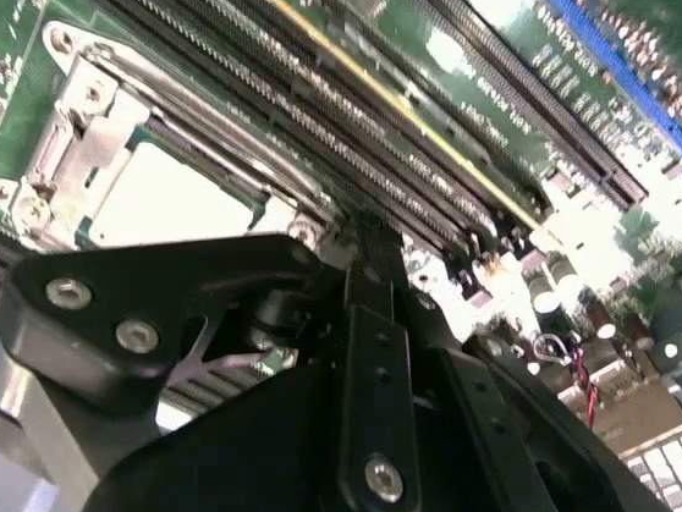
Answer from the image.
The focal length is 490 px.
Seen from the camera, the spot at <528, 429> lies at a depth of 0.10 metres.
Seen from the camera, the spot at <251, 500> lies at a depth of 0.06 metres.
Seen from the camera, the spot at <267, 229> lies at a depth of 0.15 metres.
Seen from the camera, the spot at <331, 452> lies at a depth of 0.07 metres.
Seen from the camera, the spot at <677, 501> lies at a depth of 0.15 metres.
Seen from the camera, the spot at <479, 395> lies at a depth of 0.09 metres.
